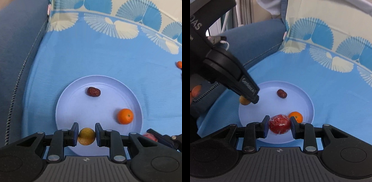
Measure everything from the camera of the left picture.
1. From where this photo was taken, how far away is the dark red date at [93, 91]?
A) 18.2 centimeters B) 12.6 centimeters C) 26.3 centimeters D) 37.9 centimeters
C) 26.3 centimeters
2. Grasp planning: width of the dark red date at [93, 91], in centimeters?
2.3 centimeters
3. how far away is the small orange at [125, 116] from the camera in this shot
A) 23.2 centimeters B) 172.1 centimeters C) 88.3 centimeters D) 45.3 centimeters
A) 23.2 centimeters
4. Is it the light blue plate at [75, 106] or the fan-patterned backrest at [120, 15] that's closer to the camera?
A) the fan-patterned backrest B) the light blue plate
B) the light blue plate
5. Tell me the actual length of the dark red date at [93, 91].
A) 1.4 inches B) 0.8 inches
A) 1.4 inches
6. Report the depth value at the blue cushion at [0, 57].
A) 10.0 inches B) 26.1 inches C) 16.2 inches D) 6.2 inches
D) 6.2 inches
